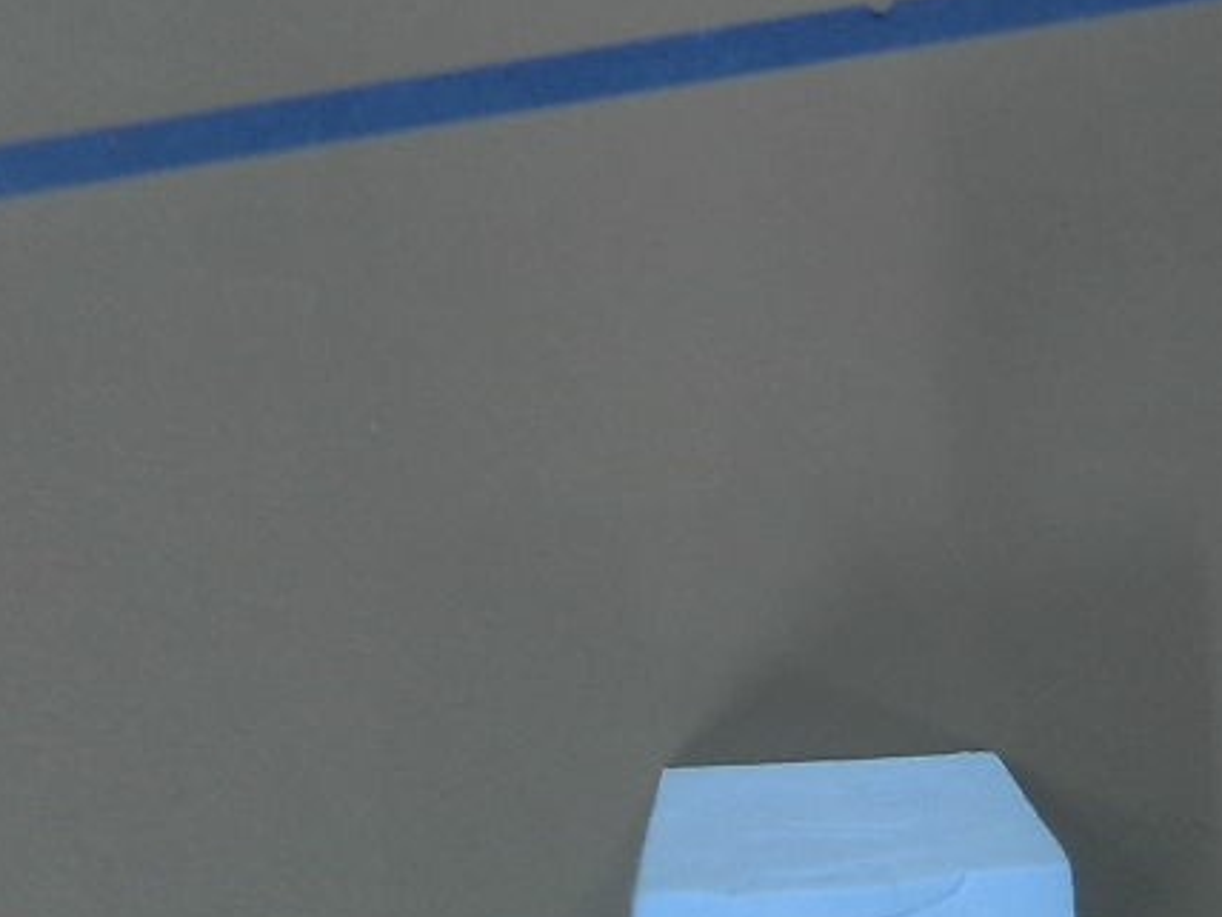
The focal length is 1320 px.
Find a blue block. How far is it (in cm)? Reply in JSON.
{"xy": [820, 892], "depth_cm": 18.0}
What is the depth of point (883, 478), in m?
0.25
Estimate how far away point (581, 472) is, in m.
0.25
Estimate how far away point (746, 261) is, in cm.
24.9
